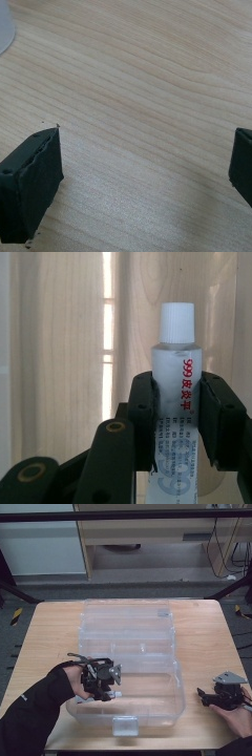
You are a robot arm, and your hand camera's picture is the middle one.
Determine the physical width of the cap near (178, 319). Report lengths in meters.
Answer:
0.013 m
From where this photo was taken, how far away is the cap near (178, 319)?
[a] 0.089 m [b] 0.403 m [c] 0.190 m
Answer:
[a]
